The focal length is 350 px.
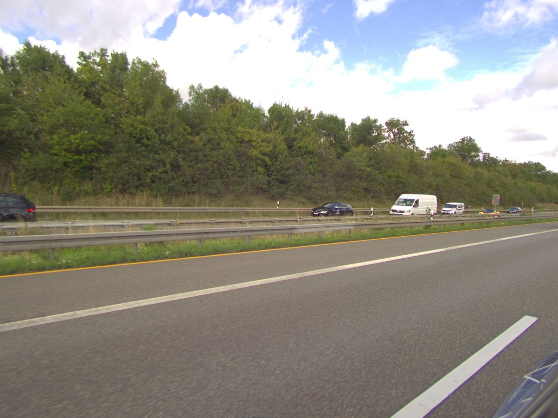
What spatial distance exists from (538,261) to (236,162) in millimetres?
26209

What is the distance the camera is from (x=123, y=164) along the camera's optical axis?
78.8 ft

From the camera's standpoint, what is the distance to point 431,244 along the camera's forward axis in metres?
13.5

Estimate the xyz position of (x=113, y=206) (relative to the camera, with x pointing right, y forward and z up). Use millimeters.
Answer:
(-10457, 21314, 138)

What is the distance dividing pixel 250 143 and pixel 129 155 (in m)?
12.2

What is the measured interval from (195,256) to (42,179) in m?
18.3

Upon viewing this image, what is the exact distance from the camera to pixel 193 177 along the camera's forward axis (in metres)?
29.0

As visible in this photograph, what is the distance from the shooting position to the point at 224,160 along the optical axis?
104 ft

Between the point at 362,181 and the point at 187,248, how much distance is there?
130 feet

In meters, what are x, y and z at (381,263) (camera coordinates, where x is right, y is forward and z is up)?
(2.55, 8.87, -1.32)

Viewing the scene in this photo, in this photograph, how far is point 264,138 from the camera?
119 ft

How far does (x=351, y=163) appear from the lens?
145 ft

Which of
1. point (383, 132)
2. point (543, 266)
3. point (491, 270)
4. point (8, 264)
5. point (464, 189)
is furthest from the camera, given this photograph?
point (464, 189)

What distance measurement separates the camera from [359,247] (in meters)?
12.4

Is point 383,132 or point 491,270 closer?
point 491,270

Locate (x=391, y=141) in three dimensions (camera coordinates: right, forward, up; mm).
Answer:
(19409, 61465, 11336)

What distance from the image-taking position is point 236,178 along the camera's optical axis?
31700 millimetres

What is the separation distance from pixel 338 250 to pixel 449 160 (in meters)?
72.0

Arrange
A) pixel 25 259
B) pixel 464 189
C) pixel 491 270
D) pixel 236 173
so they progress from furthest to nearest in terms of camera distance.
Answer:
pixel 464 189
pixel 236 173
pixel 491 270
pixel 25 259

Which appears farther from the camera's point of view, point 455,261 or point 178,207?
point 178,207

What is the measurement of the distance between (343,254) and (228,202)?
67.8 feet

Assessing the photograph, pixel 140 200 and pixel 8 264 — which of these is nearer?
pixel 8 264

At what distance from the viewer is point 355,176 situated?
152 feet
